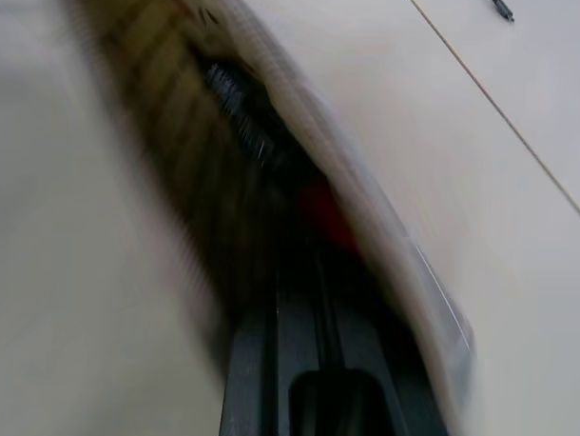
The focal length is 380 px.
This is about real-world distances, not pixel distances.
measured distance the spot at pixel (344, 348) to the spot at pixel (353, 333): 0.3 centimeters
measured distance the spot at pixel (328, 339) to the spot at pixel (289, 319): 0.7 centimeters
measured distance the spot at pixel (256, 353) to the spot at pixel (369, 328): 1.9 centimeters
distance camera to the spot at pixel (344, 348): 6.0 centimeters
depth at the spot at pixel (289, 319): 6.2 centimeters
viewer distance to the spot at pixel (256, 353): 5.8 centimeters
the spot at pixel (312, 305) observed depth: 6.6 centimeters
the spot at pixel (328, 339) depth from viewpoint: 6.1 centimeters
